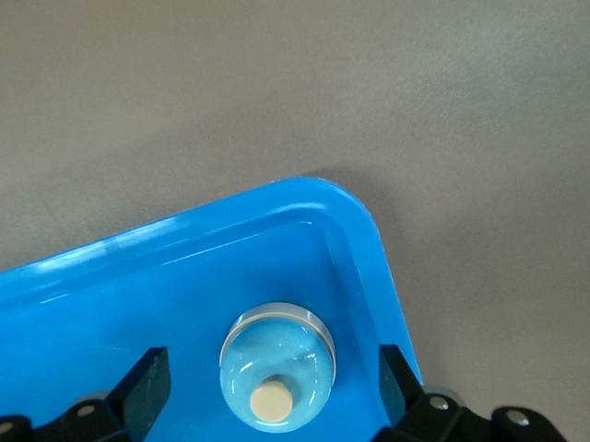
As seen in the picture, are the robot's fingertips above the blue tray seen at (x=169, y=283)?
no
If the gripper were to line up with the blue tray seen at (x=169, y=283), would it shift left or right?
left
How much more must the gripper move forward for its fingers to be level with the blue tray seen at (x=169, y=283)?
0.040 m
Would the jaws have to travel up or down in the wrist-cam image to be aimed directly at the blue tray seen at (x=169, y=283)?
up
